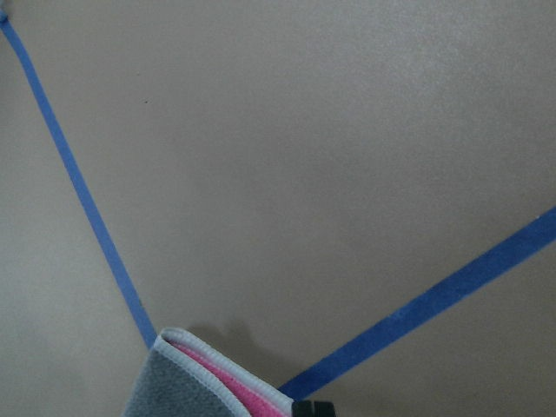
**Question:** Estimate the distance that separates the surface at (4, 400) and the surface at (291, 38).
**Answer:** 30.6 centimeters

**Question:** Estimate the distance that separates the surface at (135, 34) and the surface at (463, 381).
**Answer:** 26.5 centimeters

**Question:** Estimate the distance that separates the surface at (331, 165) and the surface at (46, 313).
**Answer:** 21.7 centimeters

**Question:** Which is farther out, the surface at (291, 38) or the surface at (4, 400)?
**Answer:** the surface at (4, 400)

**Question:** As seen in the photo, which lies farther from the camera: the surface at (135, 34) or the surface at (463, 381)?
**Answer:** the surface at (135, 34)

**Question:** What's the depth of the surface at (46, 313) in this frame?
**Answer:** 26.9 centimeters

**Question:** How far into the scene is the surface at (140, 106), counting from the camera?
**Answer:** 25.1 centimeters

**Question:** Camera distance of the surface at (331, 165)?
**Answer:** 19.1 centimeters

